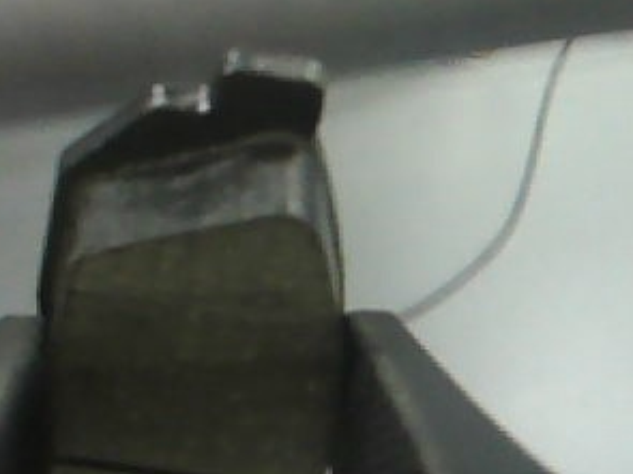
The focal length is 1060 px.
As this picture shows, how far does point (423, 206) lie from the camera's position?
1536mm

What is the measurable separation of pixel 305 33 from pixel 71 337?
1.244 feet

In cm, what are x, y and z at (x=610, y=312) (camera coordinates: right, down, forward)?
(38.6, 9.6, 148.8)

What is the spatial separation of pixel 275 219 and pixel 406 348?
0.063 feet

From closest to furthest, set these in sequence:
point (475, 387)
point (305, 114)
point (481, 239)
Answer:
1. point (305, 114)
2. point (475, 387)
3. point (481, 239)

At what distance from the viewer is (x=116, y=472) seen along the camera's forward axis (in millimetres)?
120

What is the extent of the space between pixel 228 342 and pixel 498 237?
4.716 ft

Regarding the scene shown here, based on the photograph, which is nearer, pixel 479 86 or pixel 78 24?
pixel 78 24

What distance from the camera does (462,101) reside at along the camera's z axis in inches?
65.44

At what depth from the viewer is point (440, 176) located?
157.3 cm

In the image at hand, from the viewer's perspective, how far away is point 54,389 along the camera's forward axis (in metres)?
0.114

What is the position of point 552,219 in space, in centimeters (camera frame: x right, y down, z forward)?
(33.2, -2.7, 156.1)

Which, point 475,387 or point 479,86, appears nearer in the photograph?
point 475,387

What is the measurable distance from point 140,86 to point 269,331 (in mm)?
318

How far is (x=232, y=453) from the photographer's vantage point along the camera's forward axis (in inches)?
4.85

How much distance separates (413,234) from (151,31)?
1068 mm

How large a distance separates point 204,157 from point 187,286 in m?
0.014

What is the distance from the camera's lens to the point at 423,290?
1455mm

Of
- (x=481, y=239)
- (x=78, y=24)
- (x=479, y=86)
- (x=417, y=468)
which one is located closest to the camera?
(x=417, y=468)

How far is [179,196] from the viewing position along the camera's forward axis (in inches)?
4.28

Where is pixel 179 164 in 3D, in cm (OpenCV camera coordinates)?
(-1.5, -0.8, 11.2)

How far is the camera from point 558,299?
4.871 ft

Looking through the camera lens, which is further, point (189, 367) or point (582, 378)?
point (582, 378)
